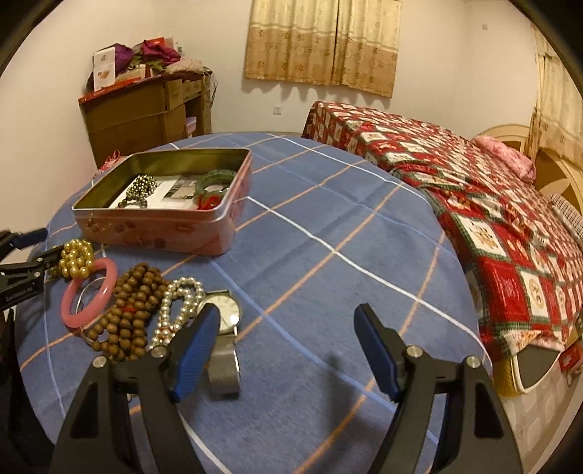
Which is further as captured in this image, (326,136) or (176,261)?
(326,136)

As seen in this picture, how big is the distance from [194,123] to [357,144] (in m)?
1.455

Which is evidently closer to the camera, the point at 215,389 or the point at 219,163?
the point at 215,389

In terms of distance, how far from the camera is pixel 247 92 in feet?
5.954

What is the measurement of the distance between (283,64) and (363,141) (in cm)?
172.8

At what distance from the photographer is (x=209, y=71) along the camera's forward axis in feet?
4.929

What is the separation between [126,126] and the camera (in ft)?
2.922

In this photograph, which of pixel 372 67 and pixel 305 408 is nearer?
pixel 305 408

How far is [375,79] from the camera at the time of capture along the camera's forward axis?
1.666 meters

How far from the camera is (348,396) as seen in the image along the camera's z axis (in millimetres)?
112

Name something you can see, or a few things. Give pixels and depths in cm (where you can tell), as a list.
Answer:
- red quilt [473,204]: 30.6 cm
- watch [224,314]
- pink bangle [91,295]
- pink tin box [156,230]: 18.0 cm

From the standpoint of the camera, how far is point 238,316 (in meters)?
0.145

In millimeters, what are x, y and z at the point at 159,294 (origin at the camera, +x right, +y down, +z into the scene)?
(-95, 35, 148)

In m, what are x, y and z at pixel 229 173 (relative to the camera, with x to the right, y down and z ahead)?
(-0.073, -0.101, 0.280)

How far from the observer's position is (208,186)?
28.4cm

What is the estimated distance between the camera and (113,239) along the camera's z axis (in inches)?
7.51

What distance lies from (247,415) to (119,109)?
4.703ft

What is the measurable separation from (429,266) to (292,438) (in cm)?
19.5
